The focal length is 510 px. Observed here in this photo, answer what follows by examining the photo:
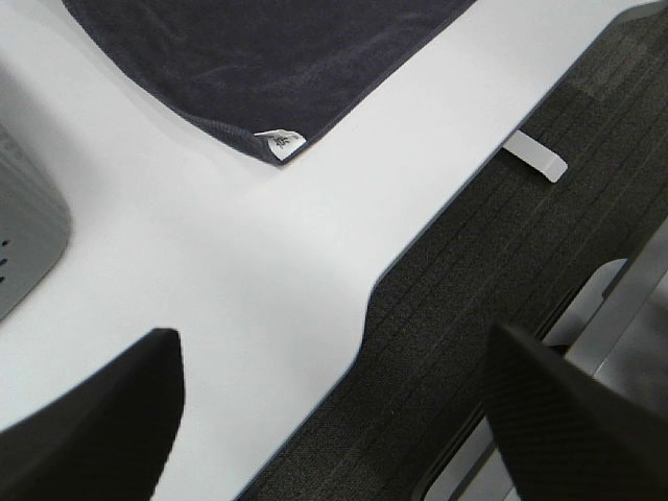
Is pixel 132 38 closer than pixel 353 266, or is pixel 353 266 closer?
pixel 353 266

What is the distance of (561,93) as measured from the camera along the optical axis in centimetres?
127.7

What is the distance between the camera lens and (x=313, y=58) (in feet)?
1.38

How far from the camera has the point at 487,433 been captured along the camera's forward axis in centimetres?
65.6

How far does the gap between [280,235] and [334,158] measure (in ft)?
0.24

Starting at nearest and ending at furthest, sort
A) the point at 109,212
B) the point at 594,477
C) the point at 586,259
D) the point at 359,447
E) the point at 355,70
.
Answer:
the point at 594,477 → the point at 109,212 → the point at 355,70 → the point at 359,447 → the point at 586,259

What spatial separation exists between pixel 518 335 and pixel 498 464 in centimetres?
42.8

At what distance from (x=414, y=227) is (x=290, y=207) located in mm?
90

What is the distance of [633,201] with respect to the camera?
3.811ft

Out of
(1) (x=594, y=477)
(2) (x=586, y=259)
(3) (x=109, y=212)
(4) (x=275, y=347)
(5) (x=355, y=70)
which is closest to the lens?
(1) (x=594, y=477)

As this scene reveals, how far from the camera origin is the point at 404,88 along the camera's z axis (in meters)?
0.41

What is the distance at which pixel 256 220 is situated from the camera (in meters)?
0.37

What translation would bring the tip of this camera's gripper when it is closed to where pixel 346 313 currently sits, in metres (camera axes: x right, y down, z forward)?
(0.009, 0.025, 0.218)

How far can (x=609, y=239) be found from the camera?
3.702 ft

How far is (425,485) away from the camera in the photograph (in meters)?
0.67

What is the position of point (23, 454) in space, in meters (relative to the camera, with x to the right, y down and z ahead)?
(-0.041, 0.031, 0.070)

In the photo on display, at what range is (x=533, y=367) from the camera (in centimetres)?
9.6

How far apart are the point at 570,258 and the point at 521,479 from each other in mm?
1118

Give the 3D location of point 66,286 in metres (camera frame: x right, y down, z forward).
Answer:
(-0.182, 0.040, 0.355)

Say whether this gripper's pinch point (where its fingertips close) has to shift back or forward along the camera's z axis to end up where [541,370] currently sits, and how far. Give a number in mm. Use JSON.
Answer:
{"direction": "back", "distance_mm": 26}

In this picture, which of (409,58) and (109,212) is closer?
(109,212)

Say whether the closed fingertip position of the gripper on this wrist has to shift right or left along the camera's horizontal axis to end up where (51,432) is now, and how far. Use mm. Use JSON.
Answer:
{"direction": "left", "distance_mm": 41}

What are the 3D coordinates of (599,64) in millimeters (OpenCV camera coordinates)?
(673, -410, 1307)

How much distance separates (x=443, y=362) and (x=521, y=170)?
484 mm

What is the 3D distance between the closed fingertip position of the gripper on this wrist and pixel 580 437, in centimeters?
5.6

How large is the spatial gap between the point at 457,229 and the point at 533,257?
170 mm

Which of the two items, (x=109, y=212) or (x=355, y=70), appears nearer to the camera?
(x=109, y=212)
